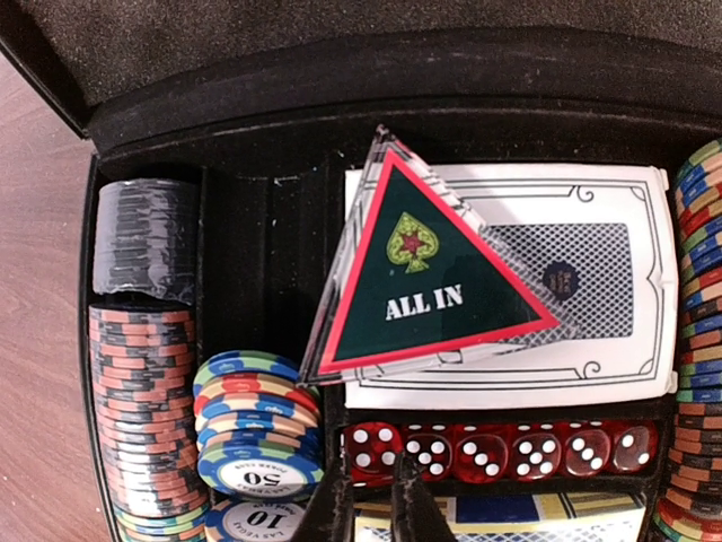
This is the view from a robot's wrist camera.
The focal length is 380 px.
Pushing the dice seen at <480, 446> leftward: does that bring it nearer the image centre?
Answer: yes
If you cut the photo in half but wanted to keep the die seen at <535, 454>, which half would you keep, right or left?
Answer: right
